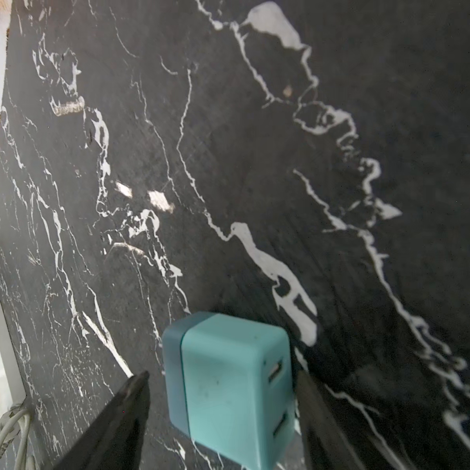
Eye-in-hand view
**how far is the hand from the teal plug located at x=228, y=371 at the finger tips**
approximately 1.1 cm

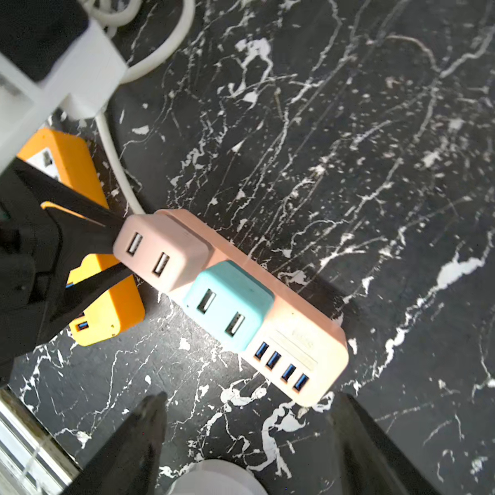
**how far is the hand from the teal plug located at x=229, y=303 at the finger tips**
approximately 5.9 cm

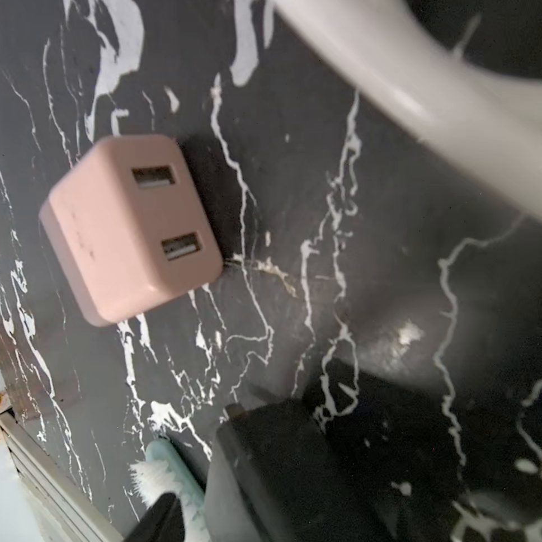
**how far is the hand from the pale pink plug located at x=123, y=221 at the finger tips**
approximately 8.2 cm

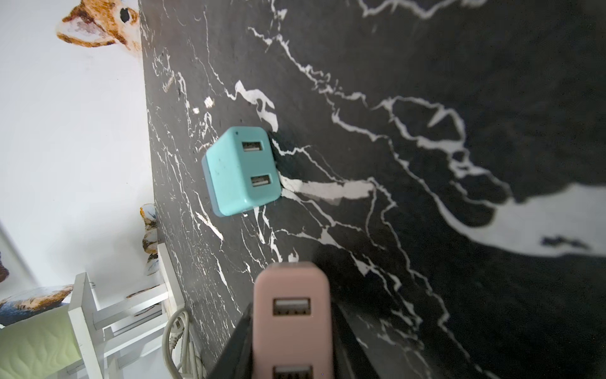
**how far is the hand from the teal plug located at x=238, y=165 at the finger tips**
approximately 7.1 cm

